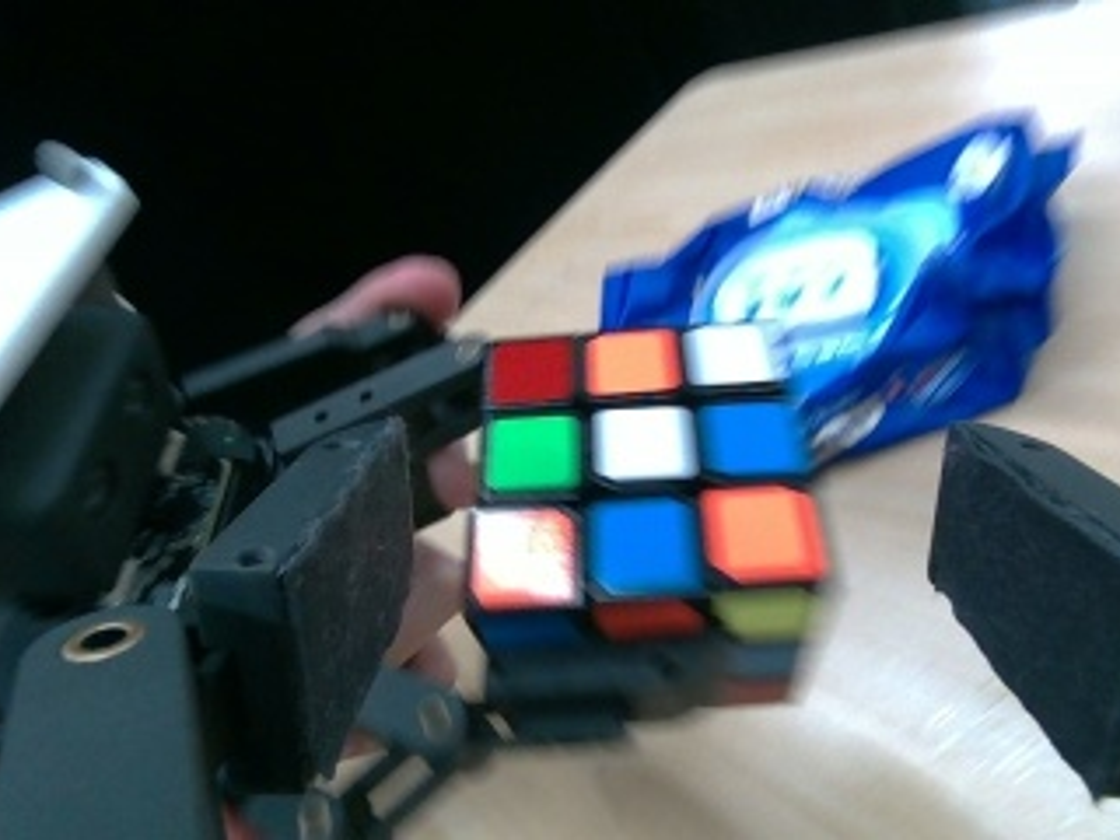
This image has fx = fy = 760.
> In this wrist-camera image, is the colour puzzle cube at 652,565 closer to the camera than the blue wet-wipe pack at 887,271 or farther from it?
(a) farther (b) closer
b
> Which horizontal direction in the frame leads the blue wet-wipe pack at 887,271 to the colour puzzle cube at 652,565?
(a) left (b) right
a
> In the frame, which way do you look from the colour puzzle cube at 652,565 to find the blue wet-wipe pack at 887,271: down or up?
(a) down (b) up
b
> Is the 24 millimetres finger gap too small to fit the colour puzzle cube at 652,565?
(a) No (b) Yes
b
